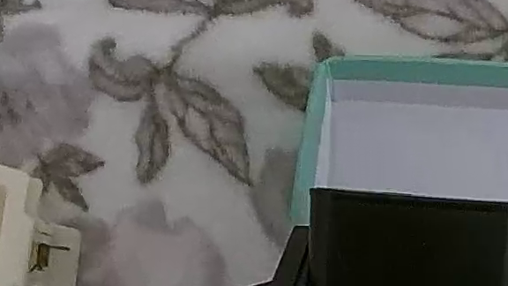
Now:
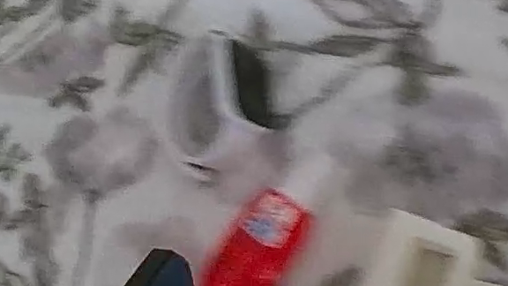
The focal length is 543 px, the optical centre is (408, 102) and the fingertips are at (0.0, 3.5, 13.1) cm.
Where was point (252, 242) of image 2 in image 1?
out of view
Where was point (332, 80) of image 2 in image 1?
out of view
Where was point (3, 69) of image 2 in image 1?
out of view
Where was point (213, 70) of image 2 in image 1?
out of view
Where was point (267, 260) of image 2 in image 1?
out of view
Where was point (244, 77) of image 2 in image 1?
out of view
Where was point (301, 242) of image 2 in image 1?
out of view
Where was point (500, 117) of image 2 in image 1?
[63, 42]
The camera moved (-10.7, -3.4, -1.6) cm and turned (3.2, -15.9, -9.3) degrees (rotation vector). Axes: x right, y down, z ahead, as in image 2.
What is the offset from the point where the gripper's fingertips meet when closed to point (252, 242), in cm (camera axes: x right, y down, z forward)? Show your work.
Same point in image 1: out of view, so can't triangulate
Depth by eye ≈ 19.5 cm
Right of the camera ≈ -5.9 cm
Down from the camera ≈ 5.3 cm
From the fingertips = (right, down, depth) - fingertips = (-5.9, 5.3, 19.5) - (0.0, 3.5, 13.1) = (-5.9, 1.8, 6.4) cm
Would closing now pinch that exact spot? no
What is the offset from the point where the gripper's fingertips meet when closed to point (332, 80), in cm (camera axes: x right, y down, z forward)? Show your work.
Same point in image 1: out of view, so can't triangulate
Depth by eye ≈ 23.0 cm
Right of the camera = (x - centre x) * depth / focal length = (332 - 408) * 23.0 / 543 = -3.2 cm
Down from the camera = (y - centre y) * depth / focal length = (80 - 102) * 23.0 / 543 = -0.9 cm
From the fingertips = (right, down, depth) - fingertips = (-3.2, -0.9, 23.0) - (0.0, 3.5, 13.1) = (-3.2, -4.4, 9.9) cm
Would closing now pinch that exact spot? no
